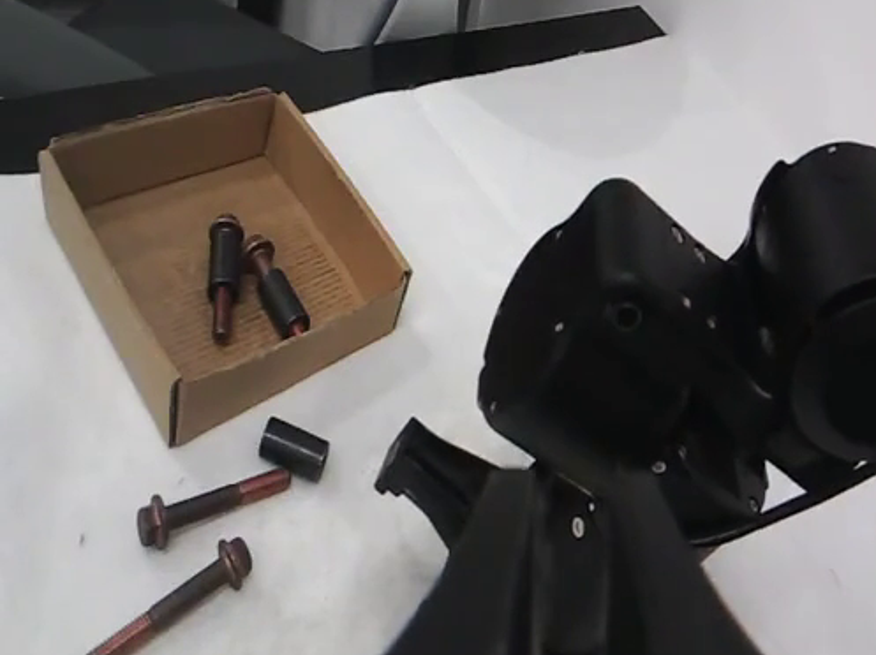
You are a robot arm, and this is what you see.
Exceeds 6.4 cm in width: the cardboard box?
yes

